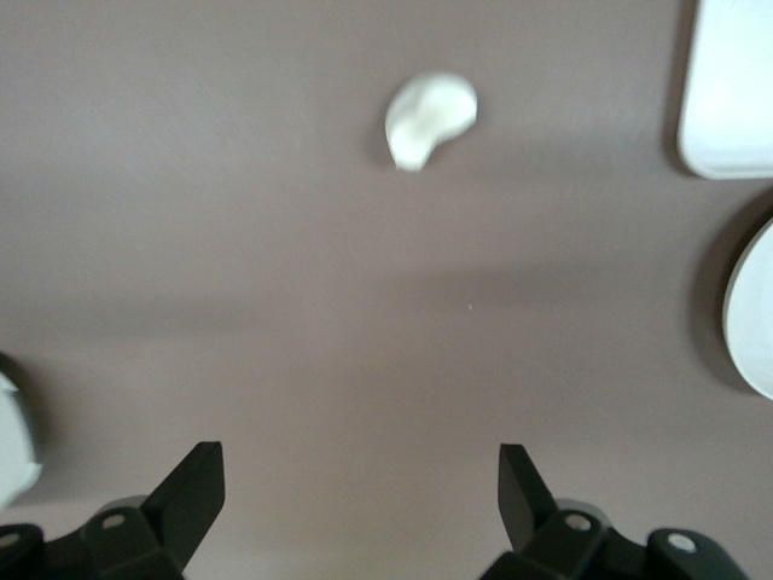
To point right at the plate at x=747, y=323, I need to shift 30.9cm to the right and 1.9cm up.
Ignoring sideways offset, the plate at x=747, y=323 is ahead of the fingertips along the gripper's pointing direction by 22.8cm.
